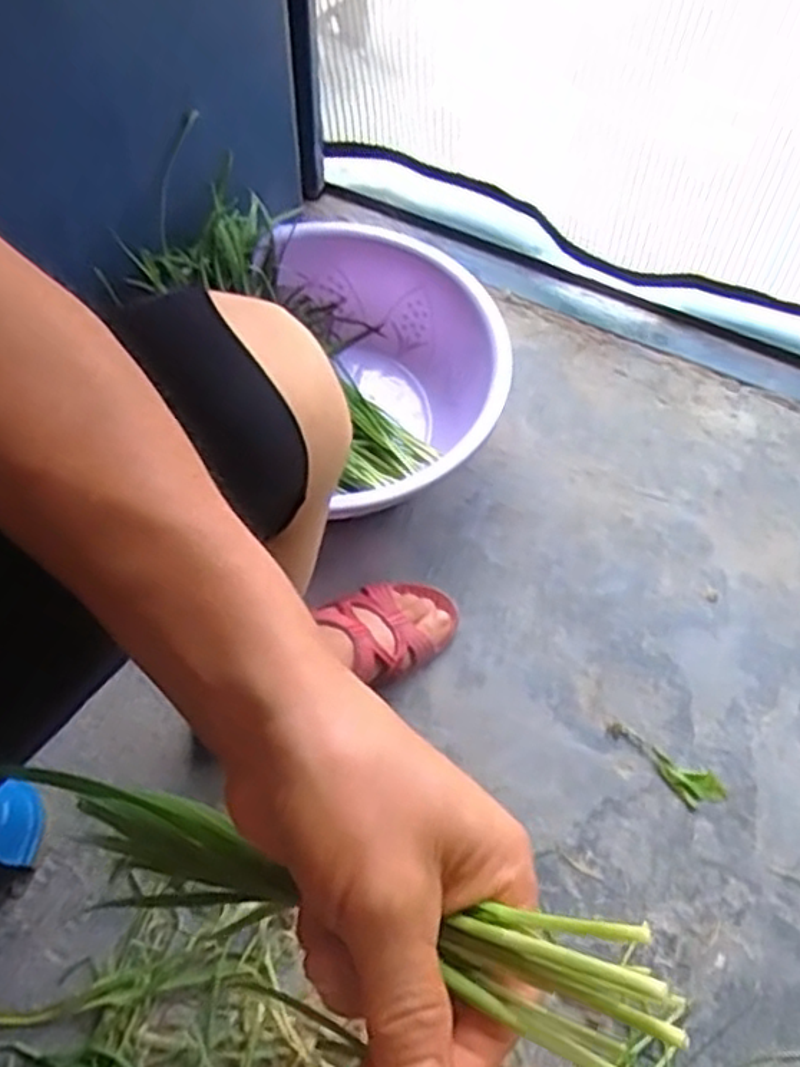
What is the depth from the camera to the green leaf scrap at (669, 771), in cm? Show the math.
Edges: (621, 722), (708, 802)
Actual size across the line of sight: about 10.0 cm
Size in pixels = sqrt((708 - 621)^2 + (802 - 722)^2) = 118 px
Focal length: about 830 px
Distance from the camera = focal length * actual size / size in pixels = 830 * 10.0 / 118 = 70.3 cm
